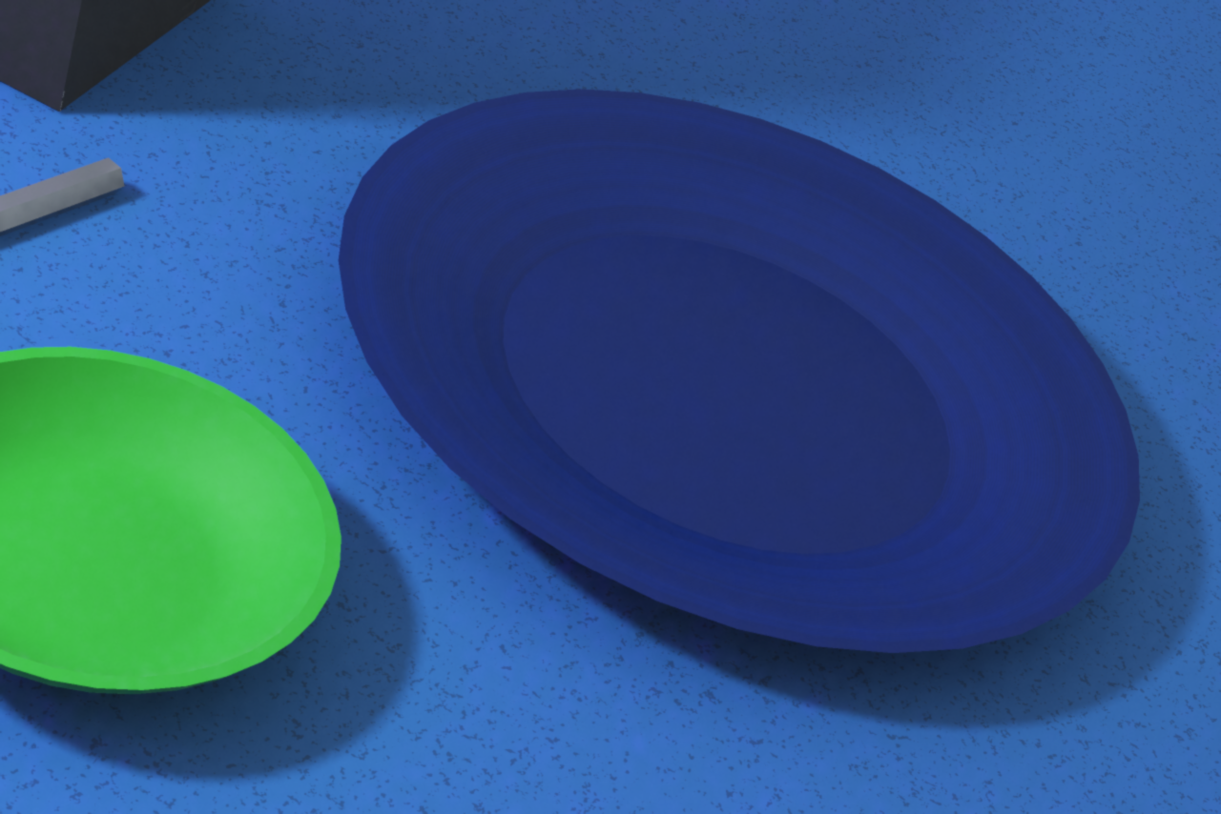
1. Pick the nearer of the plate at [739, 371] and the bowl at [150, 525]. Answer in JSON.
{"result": "bowl"}
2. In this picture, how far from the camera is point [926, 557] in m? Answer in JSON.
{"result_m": 0.529}
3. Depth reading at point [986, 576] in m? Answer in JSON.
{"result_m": 0.523}
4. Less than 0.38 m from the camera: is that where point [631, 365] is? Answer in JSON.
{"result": false}
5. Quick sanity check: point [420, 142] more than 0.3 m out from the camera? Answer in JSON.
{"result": true}
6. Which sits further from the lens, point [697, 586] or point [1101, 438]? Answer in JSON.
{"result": "point [1101, 438]"}
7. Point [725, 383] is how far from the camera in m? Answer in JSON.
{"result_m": 0.562}
